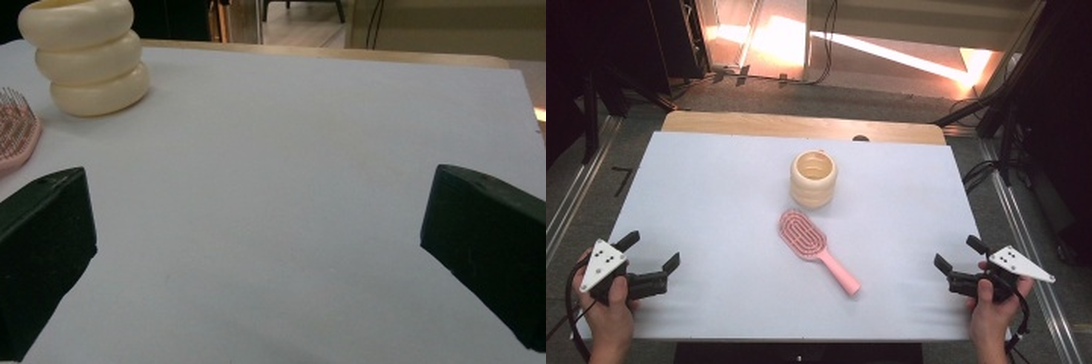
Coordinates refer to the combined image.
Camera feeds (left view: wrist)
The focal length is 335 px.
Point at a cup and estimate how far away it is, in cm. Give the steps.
Pixel: (88, 54)
Opposite edges: (37, 66), (140, 41)
Apparent size = √((140 - 37)² + (66 - 41)²) = 106 px
Physical size ≈ 9.9 cm
Depth = focal length × physical size / apparent size = 335 × 9.9 / 106 = 31.3 cm
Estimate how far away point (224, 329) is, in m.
0.15
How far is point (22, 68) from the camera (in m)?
0.50
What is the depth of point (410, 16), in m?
1.28
